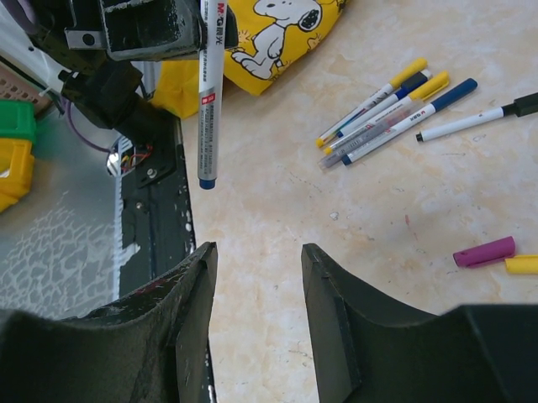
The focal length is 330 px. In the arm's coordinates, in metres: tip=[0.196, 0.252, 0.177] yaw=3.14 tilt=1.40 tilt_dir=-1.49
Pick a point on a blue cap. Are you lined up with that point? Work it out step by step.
Blue cap: at (206, 185)
Going straight down, the gripper lands at: (347, 313)
Error right in the picture ≈ -0.031 m
Error up in the picture ≈ 0.041 m
Picture right, in the arm's axes = (cos(yaw), sin(yaw)) = (cos(3.14), sin(3.14)) = (-1.000, 0.002)
Picture up, in the arm's axes = (-sin(yaw), cos(yaw)) = (-0.002, -1.000)
Move = error right * picture right + error up * picture up = -0.031 * (-1.000, 0.002) + 0.041 * (-0.002, -1.000) = (0.031, -0.041) m
New position = tip + move = (0.196, 0.252) + (0.031, -0.041) = (0.227, 0.211) m
Length of the move = sqrt(0.031^2 + (-0.041)^2) = 0.051 m
Lined up (within 0.02 m)? 0.051 >= 0.02, so no
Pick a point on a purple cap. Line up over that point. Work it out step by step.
Purple cap: at (492, 252)
Going straight down, the gripper lands at: (347, 313)
Error right in the picture ≈ 0.116 m
Error up in the picture ≈ 0.032 m
Picture right, in the arm's axes = (cos(yaw), sin(yaw)) = (cos(3.14), sin(3.14)) = (-1.000, 0.002)
Picture up, in the arm's axes = (-sin(yaw), cos(yaw)) = (-0.002, -1.000)
Move = error right * picture right + error up * picture up = 0.116 * (-1.000, 0.002) + 0.032 * (-0.002, -1.000) = (-0.116, -0.032) m
New position = tip + move = (0.196, 0.252) + (-0.116, -0.032) = (0.080, 0.220) m
Length of the move = sqrt((-0.116)^2 + (-0.032)^2) = 0.120 m
Already lined up (within 0.02 m)? 0.120 >= 0.02, so no
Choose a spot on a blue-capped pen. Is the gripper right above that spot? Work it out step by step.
Blue-capped pen: at (469, 84)
Going straight down, the gripper lands at: (347, 313)
Error right in the picture ≈ 0.144 m
Error up in the picture ≈ 0.192 m
Picture right, in the arm's axes = (cos(yaw), sin(yaw)) = (cos(3.14), sin(3.14)) = (-1.000, 0.002)
Picture up, in the arm's axes = (-sin(yaw), cos(yaw)) = (-0.002, -1.000)
Move = error right * picture right + error up * picture up = 0.144 * (-1.000, 0.002) + 0.192 * (-0.002, -1.000) = (-0.144, -0.192) m
New position = tip + move = (0.196, 0.252) + (-0.144, -0.192) = (0.052, 0.060) m
Length of the move = sqrt((-0.144)^2 + (-0.192)^2) = 0.240 m
Lined up (within 0.02 m)? 0.240 >= 0.02, so no
